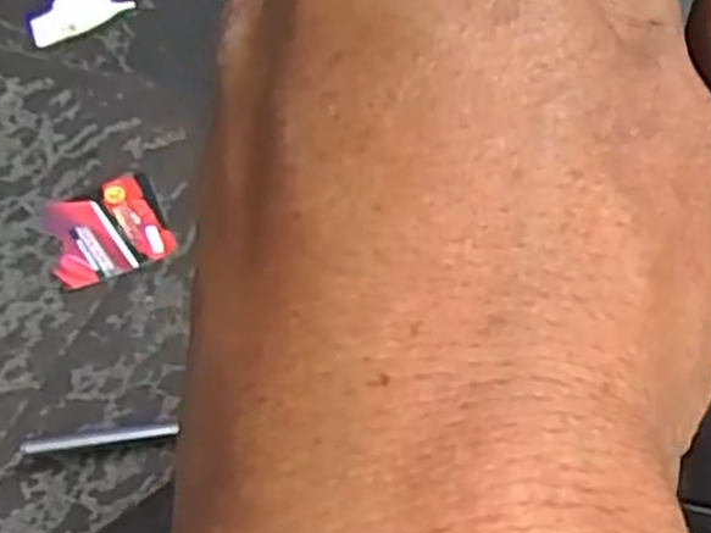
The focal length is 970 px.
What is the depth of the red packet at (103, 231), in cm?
54.3
